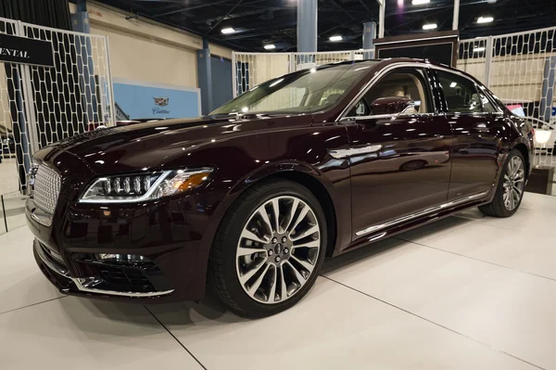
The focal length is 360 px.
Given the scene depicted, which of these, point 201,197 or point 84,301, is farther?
point 84,301

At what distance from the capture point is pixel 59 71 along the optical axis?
6664 millimetres

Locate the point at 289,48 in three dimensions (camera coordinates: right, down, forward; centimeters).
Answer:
(58, -687, 1803)

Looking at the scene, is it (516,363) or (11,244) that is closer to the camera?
(516,363)

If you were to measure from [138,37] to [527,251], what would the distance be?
43.7ft

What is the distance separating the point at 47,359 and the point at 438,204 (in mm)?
2360

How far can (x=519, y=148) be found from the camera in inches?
126

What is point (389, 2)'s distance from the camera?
11383mm

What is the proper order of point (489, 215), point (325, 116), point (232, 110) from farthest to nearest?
point (489, 215) → point (232, 110) → point (325, 116)

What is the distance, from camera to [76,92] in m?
6.84

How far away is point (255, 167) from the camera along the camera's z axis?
1.50 metres

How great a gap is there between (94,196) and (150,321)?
0.69 meters

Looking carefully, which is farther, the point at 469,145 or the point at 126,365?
the point at 469,145

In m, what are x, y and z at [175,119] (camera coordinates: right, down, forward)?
(-0.59, -0.38, 2.06)

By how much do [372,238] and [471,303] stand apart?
0.58 metres

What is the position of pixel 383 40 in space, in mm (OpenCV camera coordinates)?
(1664, -2287, 5652)

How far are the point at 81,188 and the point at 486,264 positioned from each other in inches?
90.4

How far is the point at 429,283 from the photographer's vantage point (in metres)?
2.01

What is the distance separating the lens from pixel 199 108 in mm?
10672

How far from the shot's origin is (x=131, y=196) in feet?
4.37

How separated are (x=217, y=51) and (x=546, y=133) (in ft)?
47.4

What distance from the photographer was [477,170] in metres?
2.71

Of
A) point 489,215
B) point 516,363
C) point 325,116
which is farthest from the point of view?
point 489,215
